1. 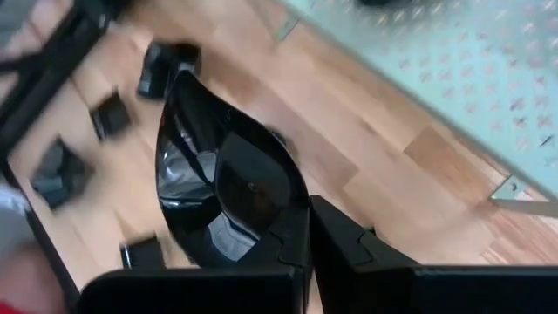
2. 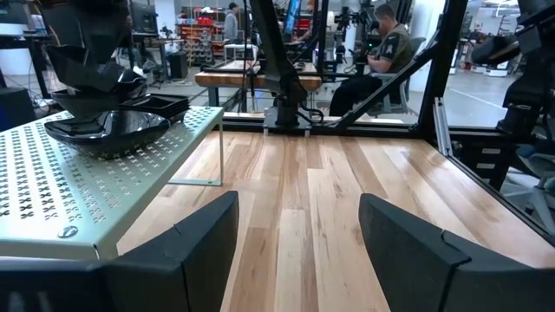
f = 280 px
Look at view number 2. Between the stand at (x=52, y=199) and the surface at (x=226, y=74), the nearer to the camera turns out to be the stand at (x=52, y=199).
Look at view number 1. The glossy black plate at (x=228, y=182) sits 13.0 centimeters from the camera.
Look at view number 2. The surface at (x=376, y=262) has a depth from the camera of 9.2 centimeters.
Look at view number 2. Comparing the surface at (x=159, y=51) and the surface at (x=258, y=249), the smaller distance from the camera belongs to the surface at (x=258, y=249).
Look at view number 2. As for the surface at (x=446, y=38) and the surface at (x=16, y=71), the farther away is the surface at (x=16, y=71).
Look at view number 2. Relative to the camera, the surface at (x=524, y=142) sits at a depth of 73.2 centimeters.
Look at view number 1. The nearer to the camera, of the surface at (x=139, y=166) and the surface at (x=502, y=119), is the surface at (x=502, y=119).
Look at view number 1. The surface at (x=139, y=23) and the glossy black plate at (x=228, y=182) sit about 43.1 centimeters from each other.
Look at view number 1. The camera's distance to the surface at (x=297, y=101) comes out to 34.2 centimeters.
